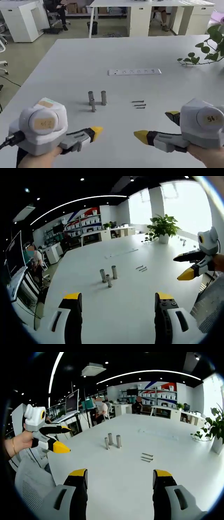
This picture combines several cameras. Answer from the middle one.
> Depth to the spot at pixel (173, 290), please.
234 millimetres
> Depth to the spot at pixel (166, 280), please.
302 millimetres
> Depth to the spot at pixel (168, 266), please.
406 millimetres
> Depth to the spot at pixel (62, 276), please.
473 millimetres
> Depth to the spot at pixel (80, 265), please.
608 millimetres
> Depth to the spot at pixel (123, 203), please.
4103 millimetres
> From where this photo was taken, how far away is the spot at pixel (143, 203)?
2716 millimetres
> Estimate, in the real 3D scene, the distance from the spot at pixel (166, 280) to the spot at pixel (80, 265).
650 millimetres
